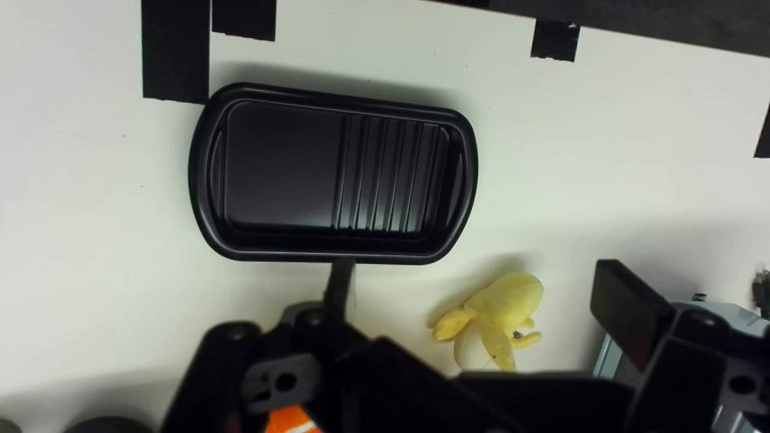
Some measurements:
Measured along its longest side, the black tray is about 26.2 cm.
From the image, the width of the black tray is estimated at 15.3 cm.
